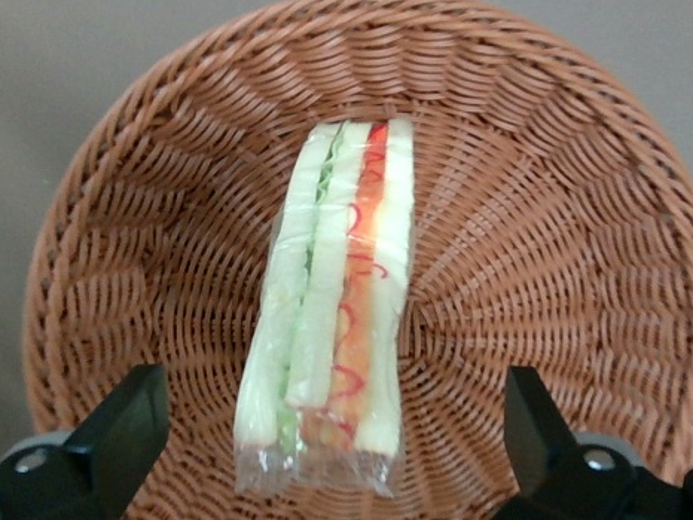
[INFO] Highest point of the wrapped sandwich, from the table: 12.9 centimeters.
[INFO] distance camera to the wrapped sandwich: 16.6 centimeters.
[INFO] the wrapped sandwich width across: 4.7 centimeters.
